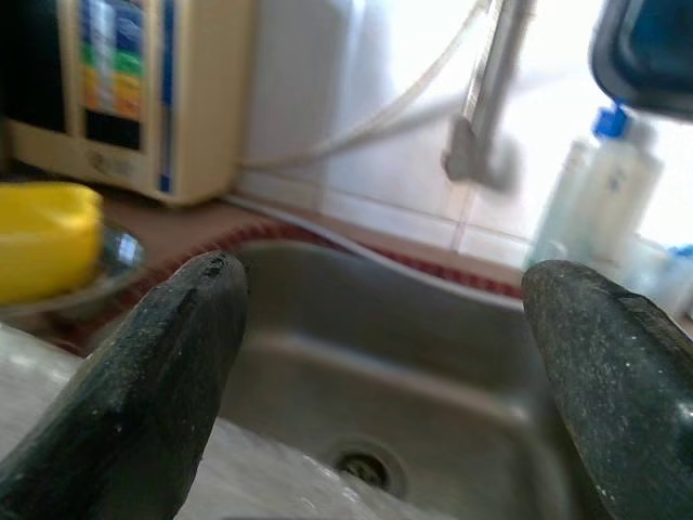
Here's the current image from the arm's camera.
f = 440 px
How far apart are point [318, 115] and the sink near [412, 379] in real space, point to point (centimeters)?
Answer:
34.6
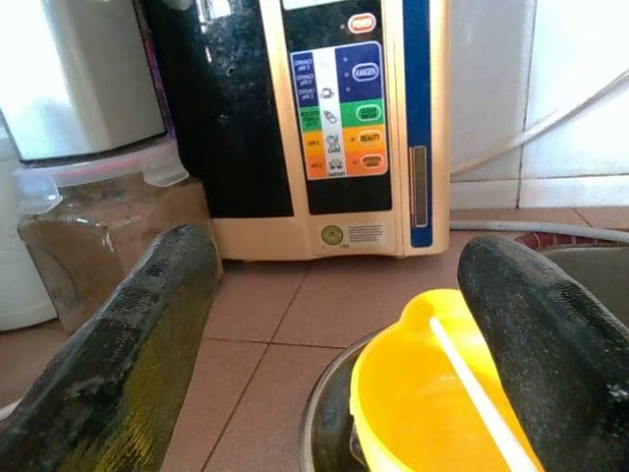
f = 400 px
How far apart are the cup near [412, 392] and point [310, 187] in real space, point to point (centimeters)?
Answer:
18.9
